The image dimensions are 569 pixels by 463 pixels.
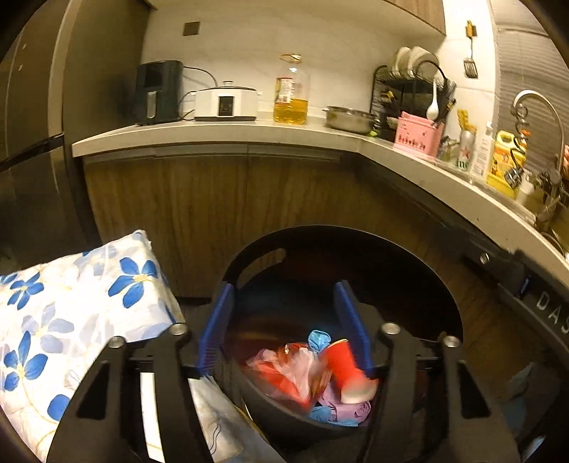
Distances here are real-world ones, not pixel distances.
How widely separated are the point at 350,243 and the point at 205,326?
8.85 inches

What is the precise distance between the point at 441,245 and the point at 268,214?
1.738 feet

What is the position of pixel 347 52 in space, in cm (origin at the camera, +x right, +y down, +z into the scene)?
(36.5, -101.4, 88.2)

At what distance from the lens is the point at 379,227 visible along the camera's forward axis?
57.1 cm

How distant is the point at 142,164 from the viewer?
0.565 meters

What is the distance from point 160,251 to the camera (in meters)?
0.738

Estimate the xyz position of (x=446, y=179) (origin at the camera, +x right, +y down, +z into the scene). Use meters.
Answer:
(0.287, -0.093, 0.299)

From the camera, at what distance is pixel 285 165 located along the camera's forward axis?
0.652 meters

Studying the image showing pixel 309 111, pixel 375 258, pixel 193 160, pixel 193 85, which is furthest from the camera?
pixel 309 111

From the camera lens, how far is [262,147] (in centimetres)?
61.3

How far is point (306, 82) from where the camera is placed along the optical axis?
810 millimetres

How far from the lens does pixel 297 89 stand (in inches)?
31.99

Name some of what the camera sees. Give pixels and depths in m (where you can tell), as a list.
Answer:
- red paper cup [343, 367]: 0.234 m
- black bin [249, 395]
- flowered cloth [71, 302]

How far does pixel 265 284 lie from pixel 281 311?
0.063 meters

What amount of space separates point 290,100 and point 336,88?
0.398m

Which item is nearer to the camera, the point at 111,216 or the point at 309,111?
the point at 111,216

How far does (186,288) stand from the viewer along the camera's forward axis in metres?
0.856

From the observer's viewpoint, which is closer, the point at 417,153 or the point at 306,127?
the point at 417,153
